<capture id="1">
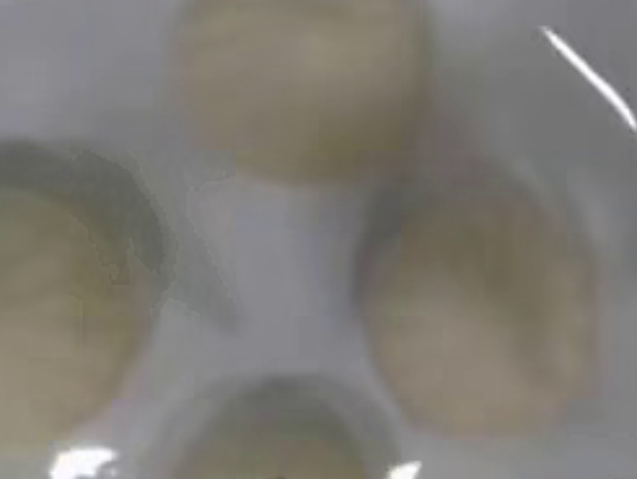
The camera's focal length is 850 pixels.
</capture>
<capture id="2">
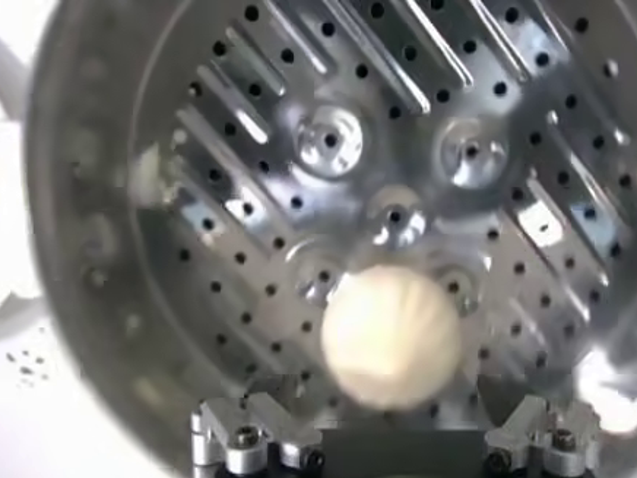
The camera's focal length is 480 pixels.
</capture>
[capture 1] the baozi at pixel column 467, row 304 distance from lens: 0.306 m.
